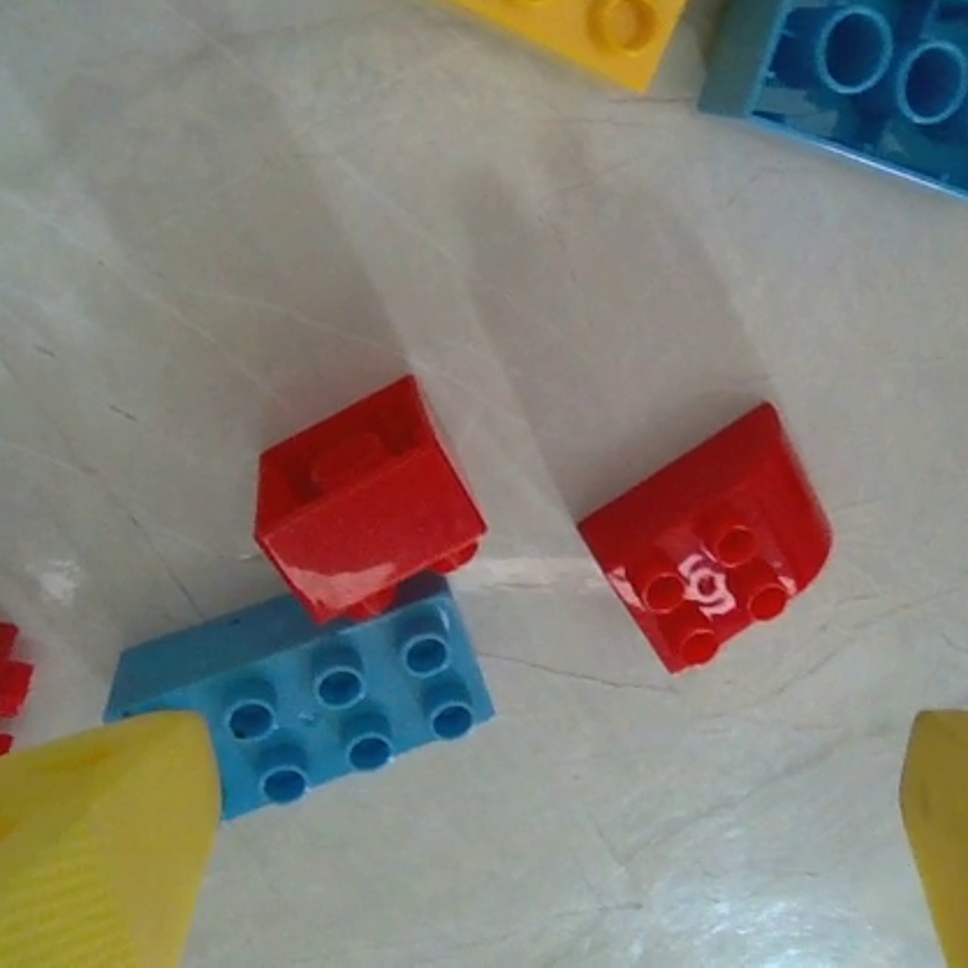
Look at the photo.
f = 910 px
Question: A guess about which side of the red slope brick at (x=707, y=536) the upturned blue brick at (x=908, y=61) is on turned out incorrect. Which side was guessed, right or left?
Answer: left

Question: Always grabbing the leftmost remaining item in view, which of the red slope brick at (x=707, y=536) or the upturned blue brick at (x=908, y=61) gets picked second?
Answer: the upturned blue brick

